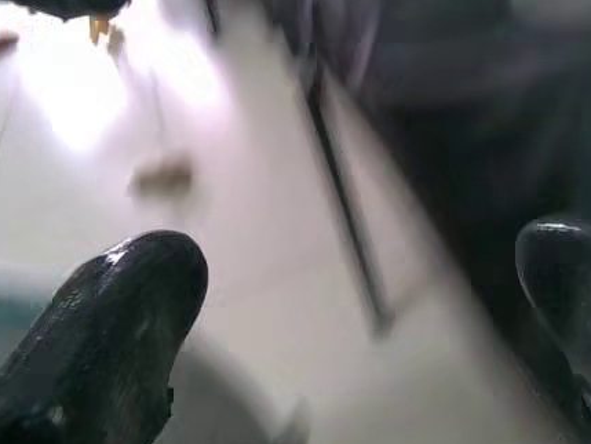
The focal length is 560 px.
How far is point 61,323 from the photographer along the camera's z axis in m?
0.071

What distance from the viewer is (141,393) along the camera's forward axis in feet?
0.254

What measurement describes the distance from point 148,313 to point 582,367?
0.066 m

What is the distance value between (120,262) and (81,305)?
1.1 centimetres

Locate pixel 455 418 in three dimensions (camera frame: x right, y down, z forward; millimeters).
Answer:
(244, 299, 857)

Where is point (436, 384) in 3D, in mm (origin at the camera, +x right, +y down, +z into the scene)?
(217, 249, 866)

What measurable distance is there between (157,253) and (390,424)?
855mm

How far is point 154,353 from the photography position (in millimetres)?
82

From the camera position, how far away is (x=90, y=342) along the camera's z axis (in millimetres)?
69

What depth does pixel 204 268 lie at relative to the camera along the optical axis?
105mm

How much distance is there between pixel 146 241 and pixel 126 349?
0.024 meters

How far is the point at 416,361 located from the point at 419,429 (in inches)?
4.02

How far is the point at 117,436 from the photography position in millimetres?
72

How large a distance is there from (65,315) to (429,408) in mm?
872

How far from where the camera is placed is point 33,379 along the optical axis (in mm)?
63

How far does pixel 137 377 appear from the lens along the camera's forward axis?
0.076 meters

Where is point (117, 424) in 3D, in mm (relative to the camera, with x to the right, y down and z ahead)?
(-22, 25, 71)

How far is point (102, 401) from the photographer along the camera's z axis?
0.223 ft
